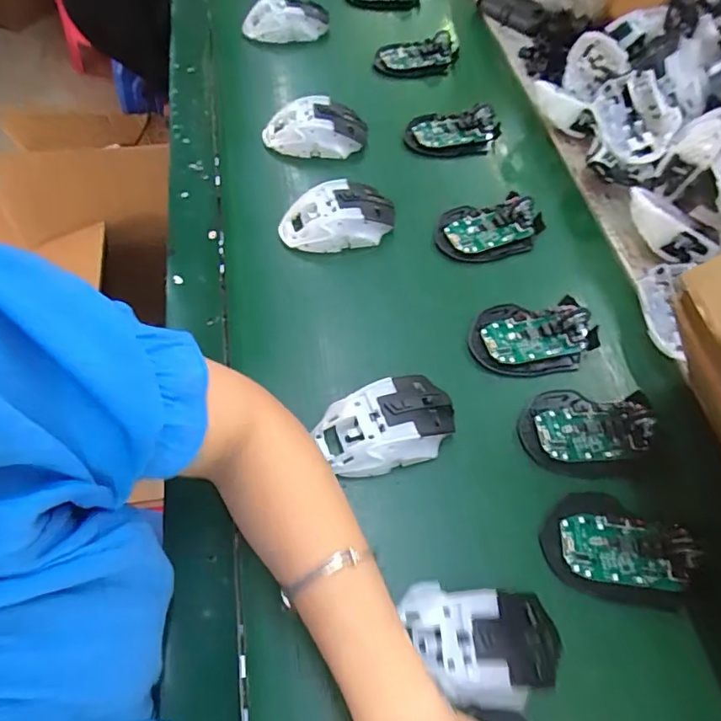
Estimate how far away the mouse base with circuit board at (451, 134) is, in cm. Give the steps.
Edges: (404, 144), (500, 125)
Physical size: about 11.6 cm
Apparent size = sqrt((500 - 404)^2 + (144 - 125)^2) = 98 px
Focal length: about 510 px
Distance from the camera = focal length * physical size / apparent size = 510 * 11.6 / 98 = 60.4 cm
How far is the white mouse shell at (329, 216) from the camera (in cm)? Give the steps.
Edges: (278, 226), (394, 208)
Physical size: about 11.8 cm
Apparent size = sqrt((394 - 278)^2 + (226 - 208)^2) = 117 px
Distance from the camera = focal length * physical size / apparent size = 510 * 11.8 / 117 = 51.4 cm
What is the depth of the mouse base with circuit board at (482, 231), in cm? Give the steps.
Edges: (435, 245), (541, 215)
Physical size: about 11.3 cm
Apparent size = sqrt((541 - 435)^2 + (245 - 215)^2) = 110 px
Distance from the camera = focal length * physical size / apparent size = 510 * 11.3 / 110 = 52.4 cm
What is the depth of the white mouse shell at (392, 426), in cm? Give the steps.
Edges: (317, 445), (452, 405)
Physical size: about 11.0 cm
Apparent size = sqrt((452 - 317)^2 + (445 - 405)^2) = 141 px
Distance from the camera = focal length * physical size / apparent size = 510 * 11.0 / 141 = 39.8 cm
